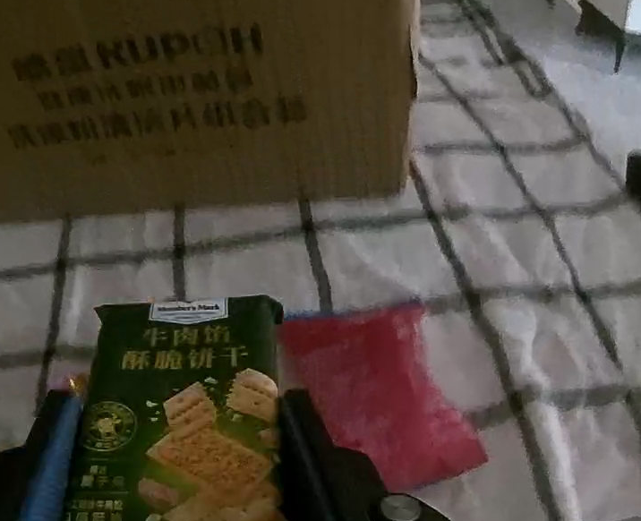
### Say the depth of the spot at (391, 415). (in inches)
~6.6 in.

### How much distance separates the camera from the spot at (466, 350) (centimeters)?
~20.5 cm.

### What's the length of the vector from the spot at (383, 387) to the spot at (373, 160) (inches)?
~4.4 in.

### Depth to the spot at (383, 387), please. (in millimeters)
~174 mm.

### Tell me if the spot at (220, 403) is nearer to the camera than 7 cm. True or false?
False.

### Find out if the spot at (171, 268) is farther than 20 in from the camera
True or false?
False.

